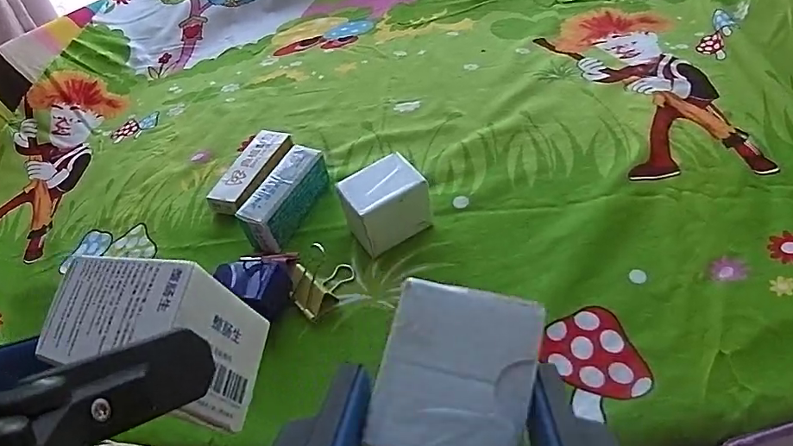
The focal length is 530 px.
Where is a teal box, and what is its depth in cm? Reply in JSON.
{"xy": [281, 197], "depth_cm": 32.2}
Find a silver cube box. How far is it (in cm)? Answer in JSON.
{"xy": [385, 201], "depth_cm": 29.4}
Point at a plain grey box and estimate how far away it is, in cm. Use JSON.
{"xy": [455, 374], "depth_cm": 11.2}
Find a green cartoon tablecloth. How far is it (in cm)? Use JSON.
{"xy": [527, 150], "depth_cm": 36.8}
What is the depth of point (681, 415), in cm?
22.9
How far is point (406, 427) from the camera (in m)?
0.107
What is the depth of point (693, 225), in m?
0.305
